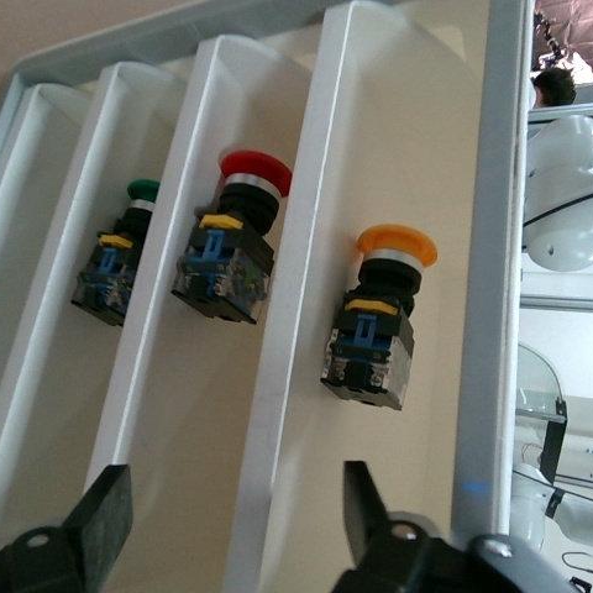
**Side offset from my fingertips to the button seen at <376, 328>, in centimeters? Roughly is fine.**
Roughly 6 cm right for the button seen at <376, 328>.

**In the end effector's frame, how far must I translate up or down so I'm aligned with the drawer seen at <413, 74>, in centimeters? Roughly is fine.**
The gripper's vertical error to the drawer seen at <413, 74>, expressed in its own frame, is 16 cm up.

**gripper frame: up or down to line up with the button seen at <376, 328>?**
For pointing at the button seen at <376, 328>, the required vertical shift in the gripper's own frame is up.

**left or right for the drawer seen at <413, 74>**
Easy: right.

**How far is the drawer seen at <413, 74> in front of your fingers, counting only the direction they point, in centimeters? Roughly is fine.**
7 cm from the fingertips.

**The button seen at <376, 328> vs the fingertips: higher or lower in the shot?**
The button seen at <376, 328> is higher in the shot.

